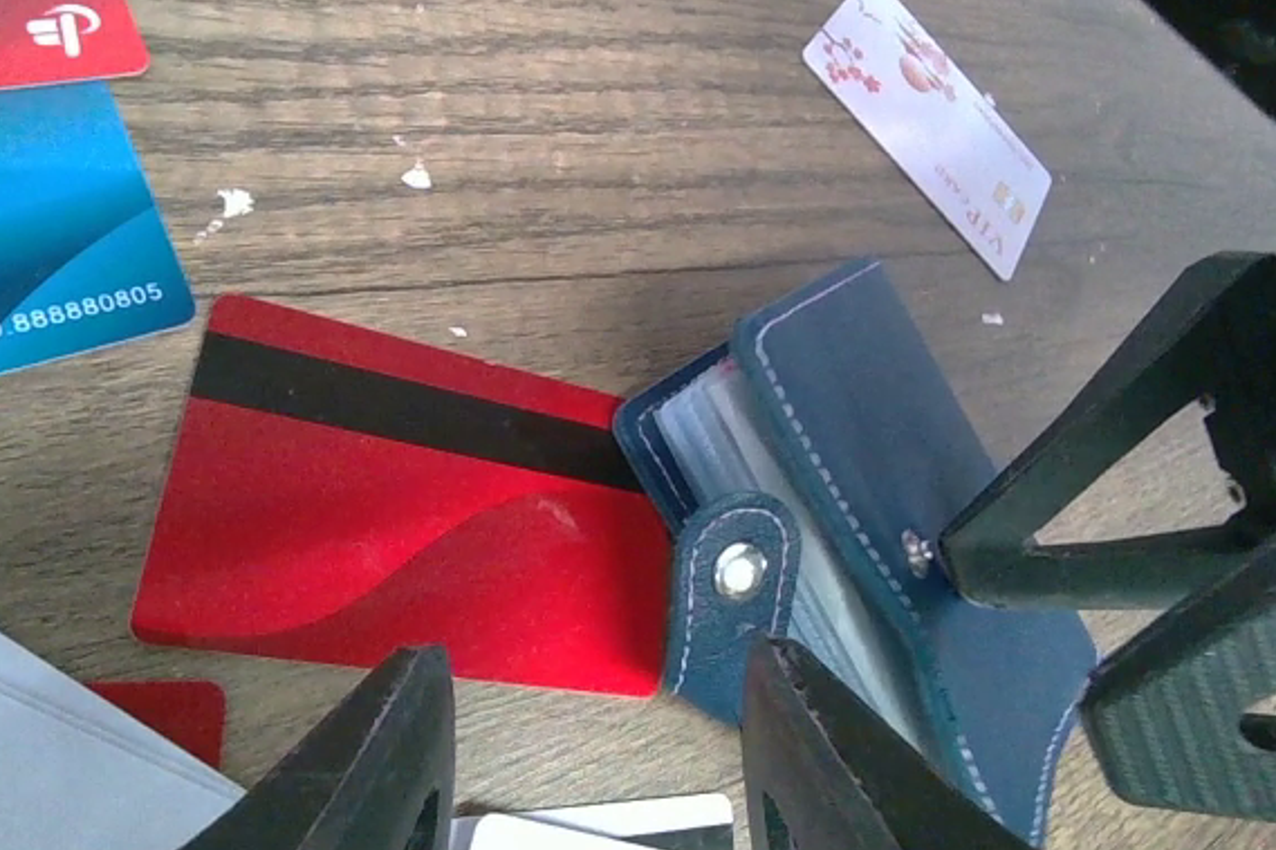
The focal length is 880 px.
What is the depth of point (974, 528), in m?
0.159
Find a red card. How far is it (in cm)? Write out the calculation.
Pixel: (377, 492)
Edge pixels: (171, 466), (663, 524)
Size in pixels = √((663 − 171)² + (524 − 466)²) = 495 px
Real size ≈ 8.4 cm
Depth = focal length × real size ÷ size in pixels = 880 × 8.4 ÷ 495 = 14.9 cm
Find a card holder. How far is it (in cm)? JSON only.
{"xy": [821, 422], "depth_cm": 15.2}
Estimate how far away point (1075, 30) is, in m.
0.311
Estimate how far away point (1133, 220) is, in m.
0.289
